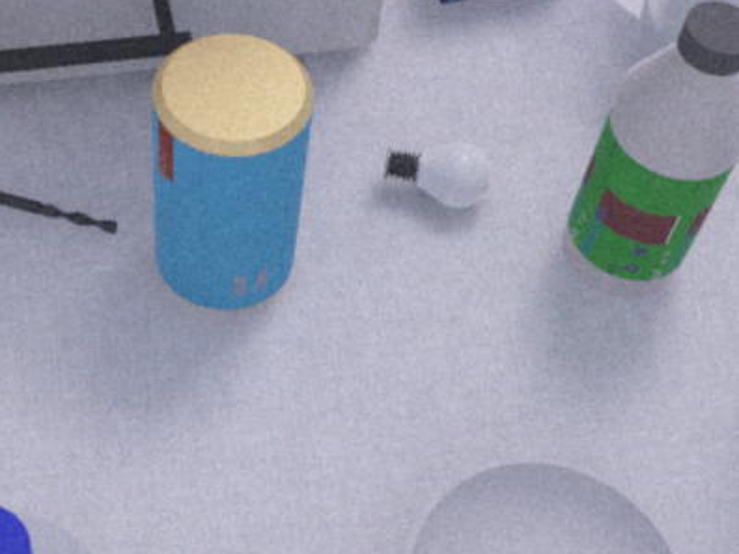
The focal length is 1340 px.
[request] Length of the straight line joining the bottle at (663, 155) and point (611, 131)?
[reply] about 3.1 centimeters
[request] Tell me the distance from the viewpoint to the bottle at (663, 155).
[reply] about 56.7 centimeters
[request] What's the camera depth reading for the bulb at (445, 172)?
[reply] about 64.8 centimeters
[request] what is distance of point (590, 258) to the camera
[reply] about 64.1 centimeters
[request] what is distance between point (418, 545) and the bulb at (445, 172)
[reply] about 19.1 centimeters
